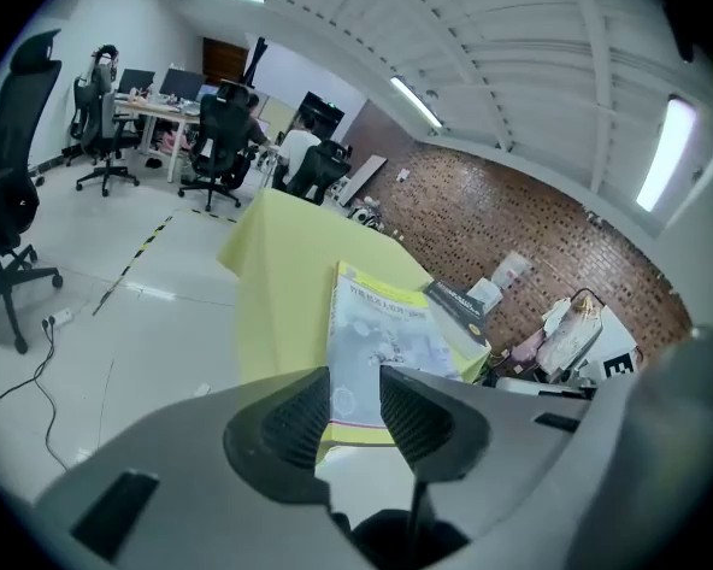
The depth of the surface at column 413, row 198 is 3.52 m.
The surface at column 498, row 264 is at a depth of 2.19 m.
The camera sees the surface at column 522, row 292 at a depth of 1.87 m.
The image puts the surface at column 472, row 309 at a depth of 0.48 m.
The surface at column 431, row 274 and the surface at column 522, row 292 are 1.43 m apart.
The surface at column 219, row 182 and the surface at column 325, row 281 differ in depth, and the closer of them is the surface at column 325, row 281.
